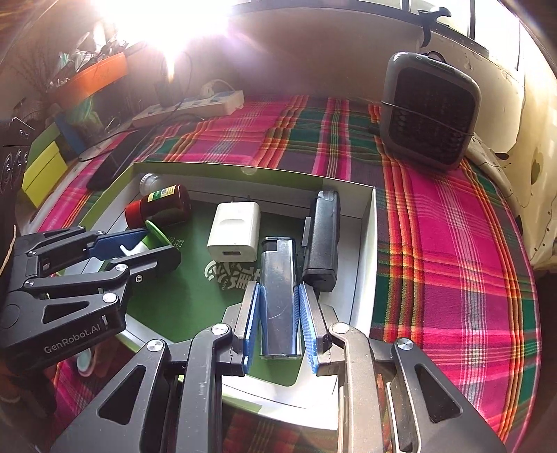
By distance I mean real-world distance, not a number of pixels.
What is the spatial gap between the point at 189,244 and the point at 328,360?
0.438ft

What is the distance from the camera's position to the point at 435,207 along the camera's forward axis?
0.170 m

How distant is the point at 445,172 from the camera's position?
0.204 metres

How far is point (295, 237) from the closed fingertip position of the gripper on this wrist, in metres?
0.046

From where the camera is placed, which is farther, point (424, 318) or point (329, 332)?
point (424, 318)

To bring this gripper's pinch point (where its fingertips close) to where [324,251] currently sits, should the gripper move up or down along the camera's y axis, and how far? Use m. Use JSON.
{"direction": "up", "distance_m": 0.026}

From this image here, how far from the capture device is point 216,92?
13.70 inches

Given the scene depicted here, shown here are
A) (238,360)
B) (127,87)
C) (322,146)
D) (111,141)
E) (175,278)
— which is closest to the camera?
(238,360)

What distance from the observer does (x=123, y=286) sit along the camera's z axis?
0.289 feet

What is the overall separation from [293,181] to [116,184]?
0.596 feet

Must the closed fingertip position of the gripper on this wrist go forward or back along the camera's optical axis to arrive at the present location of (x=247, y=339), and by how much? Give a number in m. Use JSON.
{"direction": "back", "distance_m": 0.054}

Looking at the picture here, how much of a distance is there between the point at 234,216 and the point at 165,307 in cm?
8.1

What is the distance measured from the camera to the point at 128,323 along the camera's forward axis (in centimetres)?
12.0

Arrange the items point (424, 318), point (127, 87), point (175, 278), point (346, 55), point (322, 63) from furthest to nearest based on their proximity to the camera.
point (127, 87), point (322, 63), point (346, 55), point (175, 278), point (424, 318)

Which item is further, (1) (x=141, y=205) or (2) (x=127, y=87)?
(2) (x=127, y=87)

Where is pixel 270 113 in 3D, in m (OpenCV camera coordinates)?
(-0.010, -0.194, 0.306)

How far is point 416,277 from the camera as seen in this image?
5.14 inches

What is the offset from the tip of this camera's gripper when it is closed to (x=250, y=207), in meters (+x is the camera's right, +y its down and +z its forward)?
(-0.020, -0.055, 0.021)

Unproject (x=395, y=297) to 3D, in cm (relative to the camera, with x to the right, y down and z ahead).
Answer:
(8.0, 4.3, 12.4)

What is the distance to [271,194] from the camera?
0.168m

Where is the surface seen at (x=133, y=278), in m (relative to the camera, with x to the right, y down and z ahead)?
(-0.082, 0.025, 0.101)

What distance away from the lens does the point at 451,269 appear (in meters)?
0.130

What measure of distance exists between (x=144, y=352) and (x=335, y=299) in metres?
0.109

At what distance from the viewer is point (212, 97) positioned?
330 mm

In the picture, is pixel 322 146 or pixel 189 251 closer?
pixel 189 251

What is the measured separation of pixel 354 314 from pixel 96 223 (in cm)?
23.7

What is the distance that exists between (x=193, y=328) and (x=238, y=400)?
0.204 feet
